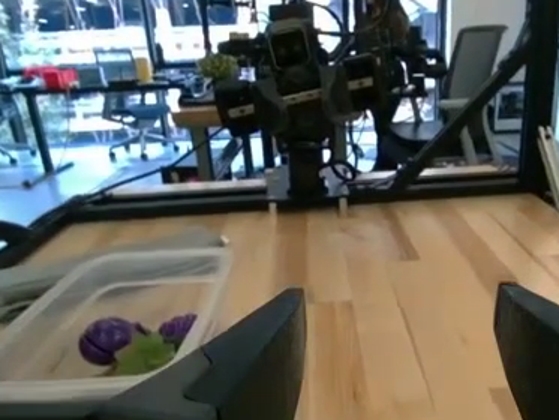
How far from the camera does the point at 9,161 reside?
4989 millimetres

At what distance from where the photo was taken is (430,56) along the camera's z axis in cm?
203.0

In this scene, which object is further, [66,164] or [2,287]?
[66,164]

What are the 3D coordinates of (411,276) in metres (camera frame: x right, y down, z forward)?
(0.144, 0.072, 0.512)

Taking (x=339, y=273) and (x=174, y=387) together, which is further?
(x=339, y=273)

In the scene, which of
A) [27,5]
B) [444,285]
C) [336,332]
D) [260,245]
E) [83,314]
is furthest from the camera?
[27,5]

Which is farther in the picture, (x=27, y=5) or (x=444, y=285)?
(x=27, y=5)

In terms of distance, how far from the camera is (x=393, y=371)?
1.210 ft

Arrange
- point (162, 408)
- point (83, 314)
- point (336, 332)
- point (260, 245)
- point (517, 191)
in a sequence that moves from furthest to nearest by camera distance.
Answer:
point (517, 191) → point (260, 245) → point (336, 332) → point (83, 314) → point (162, 408)

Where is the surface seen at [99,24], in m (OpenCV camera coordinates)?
(-1.565, -1.639, 4.605)

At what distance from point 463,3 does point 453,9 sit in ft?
0.367

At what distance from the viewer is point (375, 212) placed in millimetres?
717

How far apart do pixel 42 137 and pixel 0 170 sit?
0.592 metres

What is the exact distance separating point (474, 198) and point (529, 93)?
0.181 m

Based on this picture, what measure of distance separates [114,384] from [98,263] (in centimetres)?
17.2

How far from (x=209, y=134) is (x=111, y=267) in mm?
1846

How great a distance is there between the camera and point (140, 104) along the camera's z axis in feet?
15.321

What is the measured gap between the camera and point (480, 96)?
699mm

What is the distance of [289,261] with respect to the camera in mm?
582

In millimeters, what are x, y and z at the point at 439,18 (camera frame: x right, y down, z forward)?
(1587, -1895, 4654)

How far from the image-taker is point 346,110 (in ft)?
1.855

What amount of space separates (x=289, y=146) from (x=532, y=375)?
0.671 meters

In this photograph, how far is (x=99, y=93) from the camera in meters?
4.290
